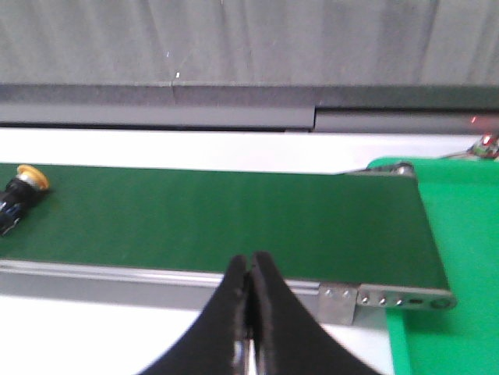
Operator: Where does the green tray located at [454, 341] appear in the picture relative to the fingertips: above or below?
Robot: The green tray located at [454, 341] appears below the fingertips in the picture.
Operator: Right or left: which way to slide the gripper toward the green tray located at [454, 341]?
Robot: Looks like right.
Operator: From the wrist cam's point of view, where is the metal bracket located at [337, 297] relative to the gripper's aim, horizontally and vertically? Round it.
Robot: Needs 8 centimetres right and 15 centimetres down to point at the metal bracket located at [337, 297].
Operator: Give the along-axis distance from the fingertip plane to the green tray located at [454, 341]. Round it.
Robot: About 18 centimetres, forward only.
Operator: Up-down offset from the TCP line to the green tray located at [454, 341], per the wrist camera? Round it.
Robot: Jog 19 centimetres down.
